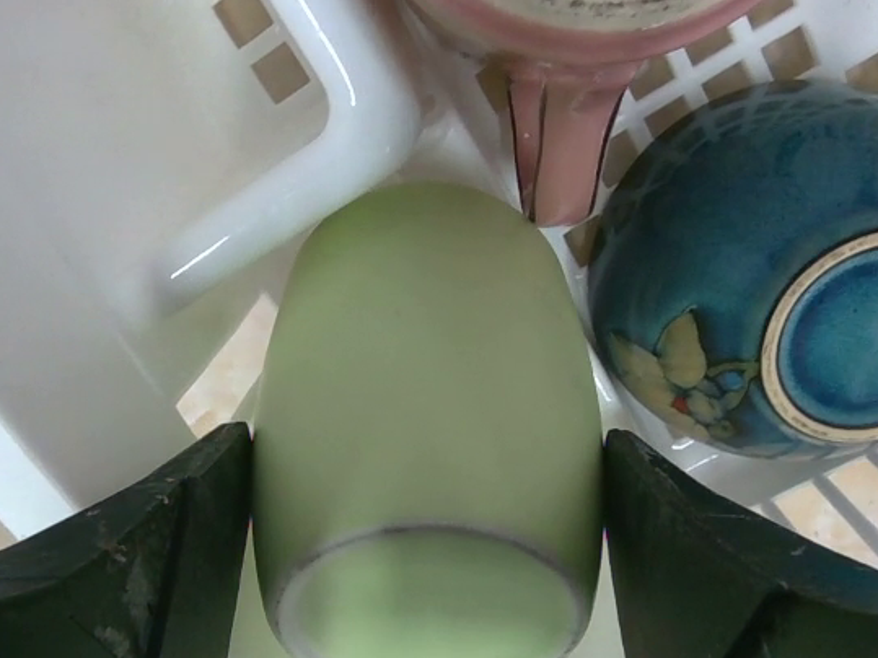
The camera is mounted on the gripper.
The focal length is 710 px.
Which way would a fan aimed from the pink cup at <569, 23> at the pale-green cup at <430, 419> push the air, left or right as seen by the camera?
left
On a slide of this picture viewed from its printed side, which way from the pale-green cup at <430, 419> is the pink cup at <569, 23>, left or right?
right
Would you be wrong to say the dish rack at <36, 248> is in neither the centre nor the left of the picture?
yes
